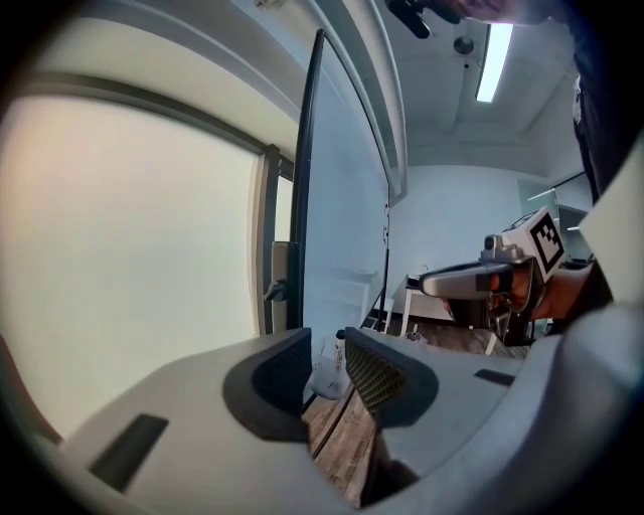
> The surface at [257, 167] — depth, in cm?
87.3 cm.
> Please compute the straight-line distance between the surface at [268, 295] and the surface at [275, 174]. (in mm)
994 mm.
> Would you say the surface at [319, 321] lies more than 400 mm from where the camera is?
No.
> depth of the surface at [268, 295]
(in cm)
16.0 cm.
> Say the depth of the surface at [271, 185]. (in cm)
90.5 cm.
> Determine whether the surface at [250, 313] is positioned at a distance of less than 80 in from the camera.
Yes.
